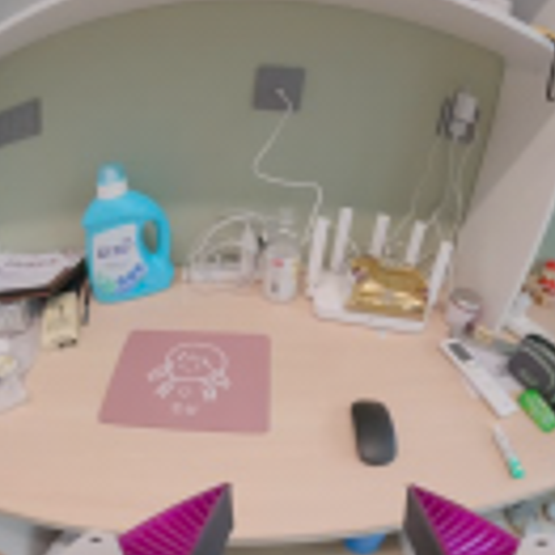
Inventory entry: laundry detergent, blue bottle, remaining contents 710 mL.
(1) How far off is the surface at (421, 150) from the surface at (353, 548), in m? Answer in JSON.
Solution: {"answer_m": 1.151}
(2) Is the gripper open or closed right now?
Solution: It is open.
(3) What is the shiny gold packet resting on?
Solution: The gold packet is resting on the white router with several antennas.
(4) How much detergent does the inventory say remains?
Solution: 710 mL
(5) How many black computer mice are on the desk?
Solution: There is one black computer mouse on the desk.
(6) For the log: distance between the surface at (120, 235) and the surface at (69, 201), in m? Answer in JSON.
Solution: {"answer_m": 0.217}
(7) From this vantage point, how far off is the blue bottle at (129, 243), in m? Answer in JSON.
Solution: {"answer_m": 0.675}
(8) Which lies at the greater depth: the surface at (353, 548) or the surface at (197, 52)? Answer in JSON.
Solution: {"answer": "surface at (353, 548)"}
